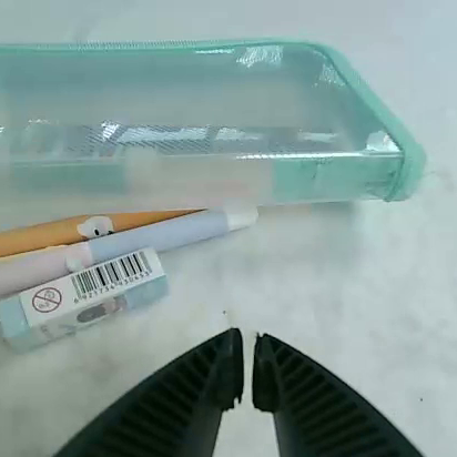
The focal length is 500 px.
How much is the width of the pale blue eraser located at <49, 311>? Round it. 2cm
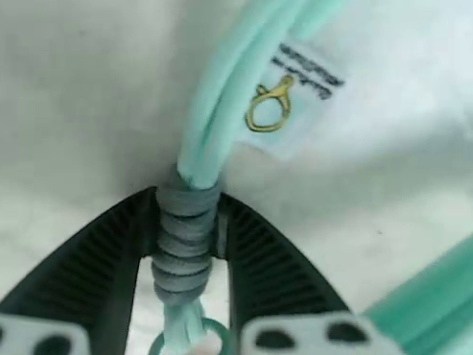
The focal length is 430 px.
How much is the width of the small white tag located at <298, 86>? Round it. 2cm
